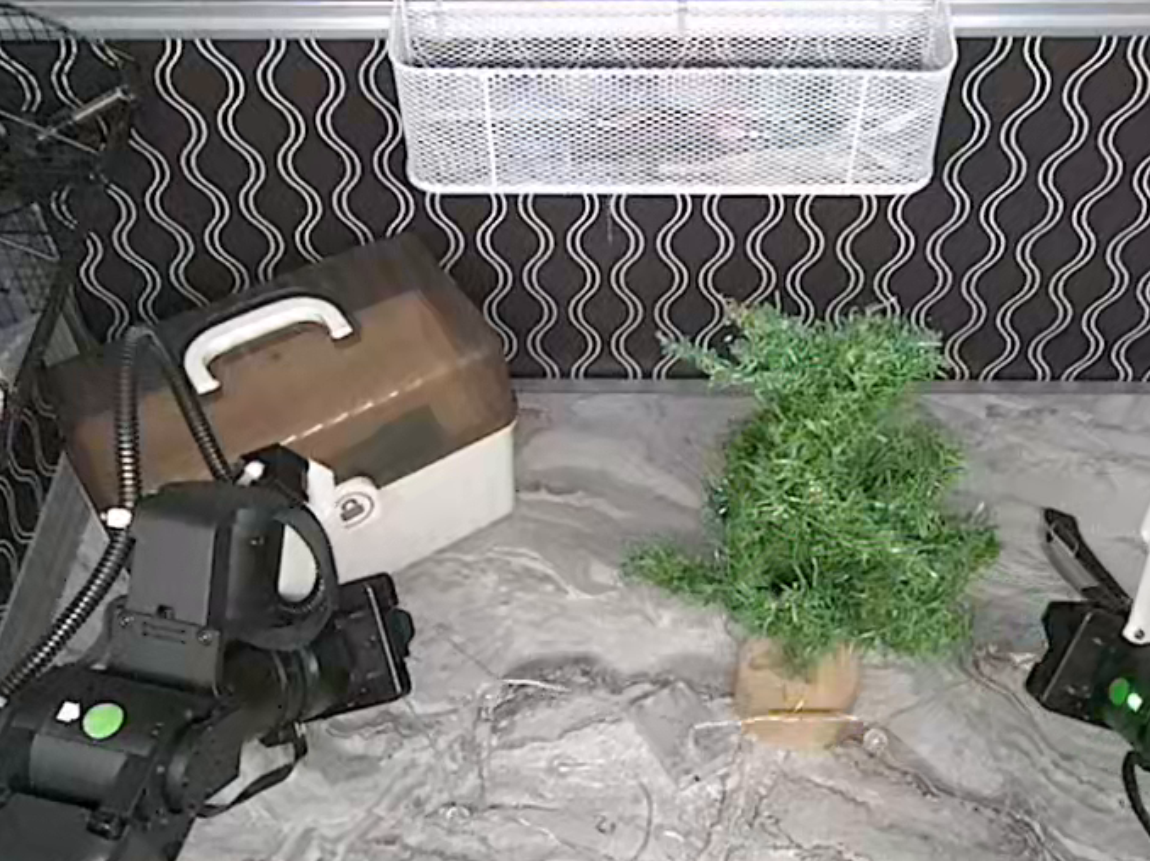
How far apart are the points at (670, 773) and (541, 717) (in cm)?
11.5
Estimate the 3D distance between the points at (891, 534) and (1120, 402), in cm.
55.3
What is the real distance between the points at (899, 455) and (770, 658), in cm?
22.5
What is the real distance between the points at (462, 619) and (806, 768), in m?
0.310
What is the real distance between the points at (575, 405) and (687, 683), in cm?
33.8
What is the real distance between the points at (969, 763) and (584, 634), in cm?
32.4
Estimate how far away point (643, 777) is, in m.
0.972
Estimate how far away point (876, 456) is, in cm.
85.0
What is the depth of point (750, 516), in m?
0.793
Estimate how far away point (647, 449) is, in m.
1.181
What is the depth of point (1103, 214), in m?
1.116
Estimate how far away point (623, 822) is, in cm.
94.9
